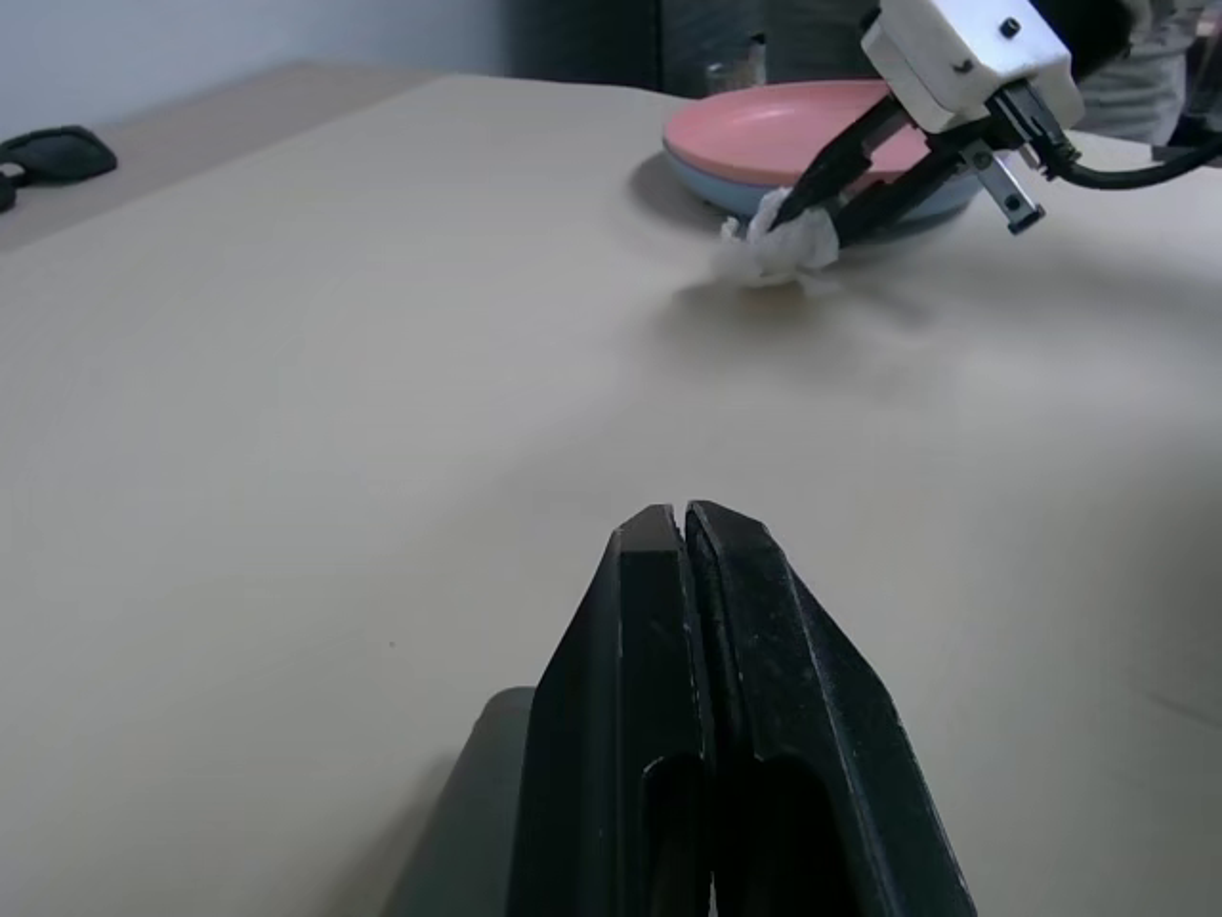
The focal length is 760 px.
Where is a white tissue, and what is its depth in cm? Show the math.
Pixel: (757, 256)
Endpoints: (723, 233), (839, 246)
Span in pixels = √((839 − 723)² + (246 − 233)²) = 117 px
Real span ≈ 5.3 cm
Depth = focal length × real span ÷ span in pixels = 760 × 5.3 ÷ 117 = 34.4 cm
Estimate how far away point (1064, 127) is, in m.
0.253
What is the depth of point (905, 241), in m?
0.361
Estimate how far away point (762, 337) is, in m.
0.304
